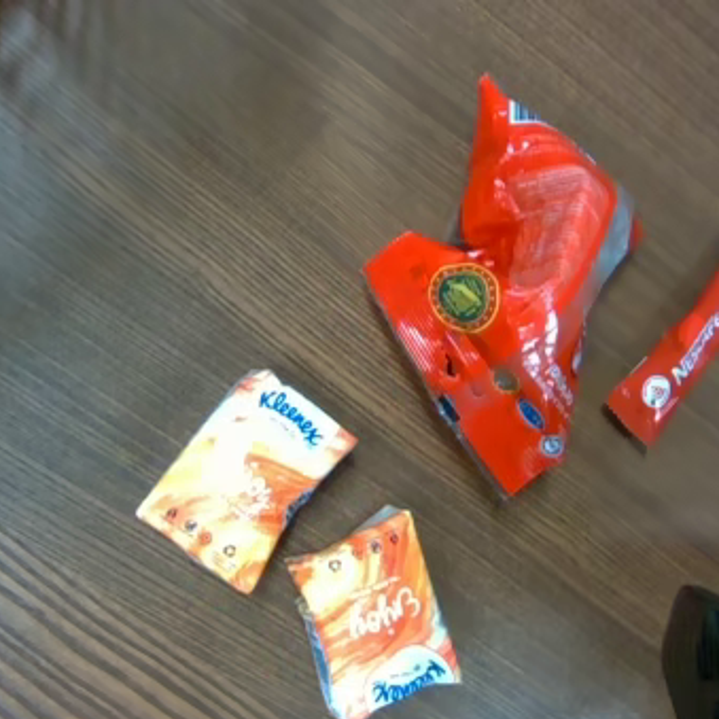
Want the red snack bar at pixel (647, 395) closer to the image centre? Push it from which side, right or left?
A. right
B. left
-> A. right
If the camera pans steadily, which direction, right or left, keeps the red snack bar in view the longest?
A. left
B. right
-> B. right
